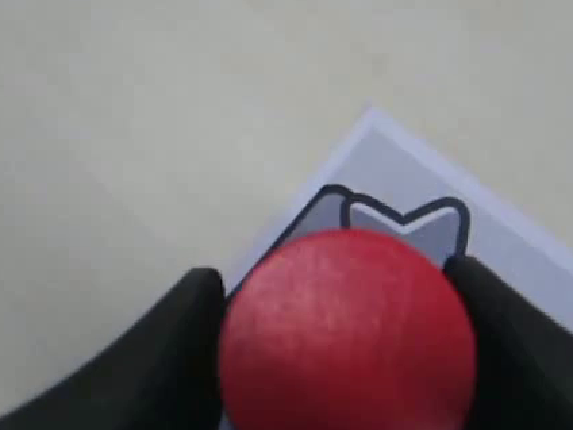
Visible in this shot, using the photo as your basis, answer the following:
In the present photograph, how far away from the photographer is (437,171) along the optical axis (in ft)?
0.495

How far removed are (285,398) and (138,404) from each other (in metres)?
0.021

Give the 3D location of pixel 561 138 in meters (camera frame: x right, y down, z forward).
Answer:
(0.064, -0.018, 0.152)

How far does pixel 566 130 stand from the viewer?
15.2cm

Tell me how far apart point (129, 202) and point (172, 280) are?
0.021 metres

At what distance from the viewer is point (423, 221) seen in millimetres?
148

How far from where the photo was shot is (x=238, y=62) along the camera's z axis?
6.32 inches

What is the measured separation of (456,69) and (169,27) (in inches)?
2.81

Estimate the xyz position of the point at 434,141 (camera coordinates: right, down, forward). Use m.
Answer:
(0.034, -0.017, 0.153)

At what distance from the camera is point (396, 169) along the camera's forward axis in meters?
0.151

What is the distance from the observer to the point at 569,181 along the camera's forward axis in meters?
0.149

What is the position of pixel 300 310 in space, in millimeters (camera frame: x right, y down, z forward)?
(2, 13, 90)

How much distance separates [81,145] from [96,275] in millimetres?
31

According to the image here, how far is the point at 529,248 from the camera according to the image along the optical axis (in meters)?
0.146

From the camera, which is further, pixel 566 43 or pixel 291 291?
pixel 566 43

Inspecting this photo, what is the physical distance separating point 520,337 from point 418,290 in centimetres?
1.4

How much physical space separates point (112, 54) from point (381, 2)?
0.068m

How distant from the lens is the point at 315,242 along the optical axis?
0.095m

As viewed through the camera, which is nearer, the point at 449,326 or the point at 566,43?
the point at 449,326

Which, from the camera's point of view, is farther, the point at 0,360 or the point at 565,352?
the point at 0,360

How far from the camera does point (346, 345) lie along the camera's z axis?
0.088 metres
